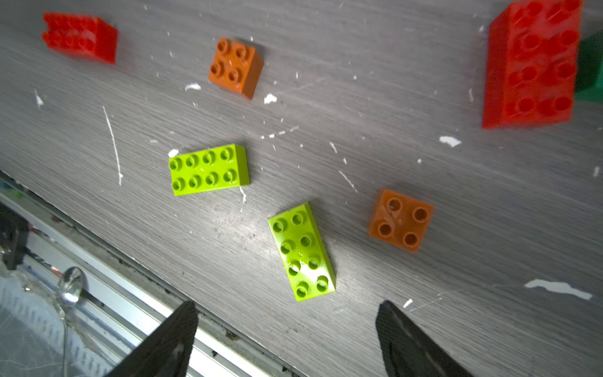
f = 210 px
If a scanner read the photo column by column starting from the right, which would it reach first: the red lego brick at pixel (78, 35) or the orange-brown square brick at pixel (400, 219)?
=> The orange-brown square brick.
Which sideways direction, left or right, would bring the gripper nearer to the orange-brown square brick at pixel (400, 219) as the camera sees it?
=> Right.
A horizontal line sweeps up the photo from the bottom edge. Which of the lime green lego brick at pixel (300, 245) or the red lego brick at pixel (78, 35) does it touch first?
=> The lime green lego brick.
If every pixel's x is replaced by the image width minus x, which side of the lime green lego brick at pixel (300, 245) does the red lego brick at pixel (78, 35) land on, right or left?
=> Right.
